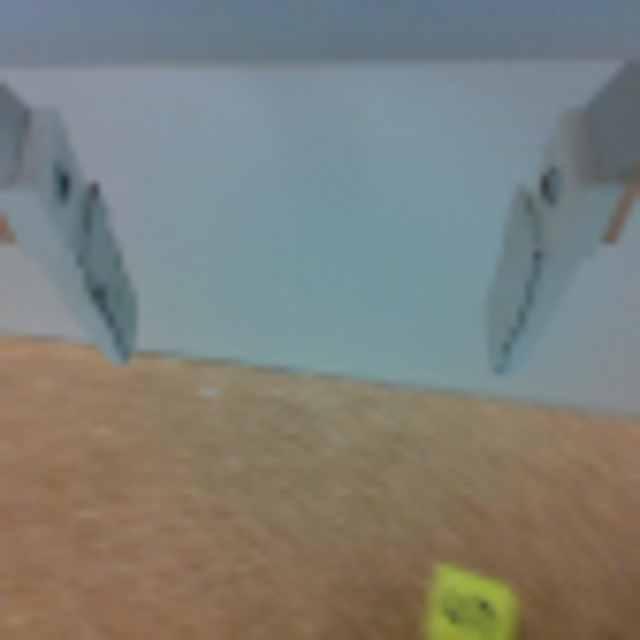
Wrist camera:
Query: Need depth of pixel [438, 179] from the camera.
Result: 36.4 centimeters
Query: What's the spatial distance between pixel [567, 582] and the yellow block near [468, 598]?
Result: 6.9 centimeters
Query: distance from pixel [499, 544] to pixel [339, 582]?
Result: 8.5 centimeters
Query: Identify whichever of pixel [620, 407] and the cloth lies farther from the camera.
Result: I don't see any cloth in this image.
